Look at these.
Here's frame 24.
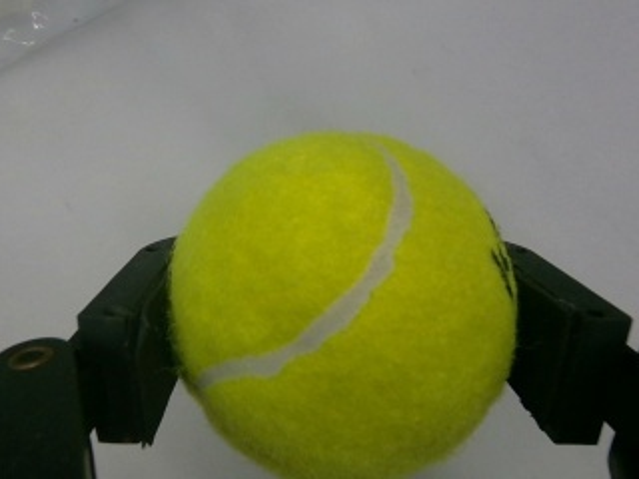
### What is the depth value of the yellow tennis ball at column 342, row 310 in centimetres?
6.0

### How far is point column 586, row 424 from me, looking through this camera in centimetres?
7.4

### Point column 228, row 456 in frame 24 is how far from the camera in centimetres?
14.0

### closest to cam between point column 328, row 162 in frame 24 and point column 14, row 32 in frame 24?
point column 328, row 162 in frame 24

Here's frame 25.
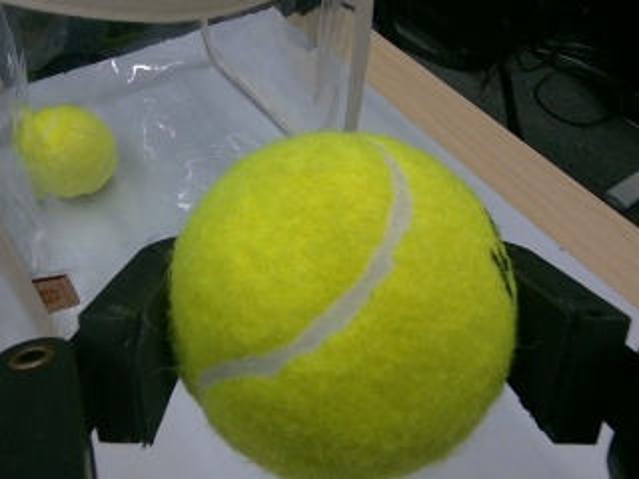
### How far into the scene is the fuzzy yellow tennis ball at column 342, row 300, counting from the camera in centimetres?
6.1

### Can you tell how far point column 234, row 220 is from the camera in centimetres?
6.9

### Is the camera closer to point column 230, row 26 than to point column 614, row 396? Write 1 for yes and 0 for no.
0

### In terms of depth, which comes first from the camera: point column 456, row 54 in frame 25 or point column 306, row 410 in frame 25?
point column 306, row 410 in frame 25

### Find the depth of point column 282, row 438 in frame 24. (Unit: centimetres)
6.3

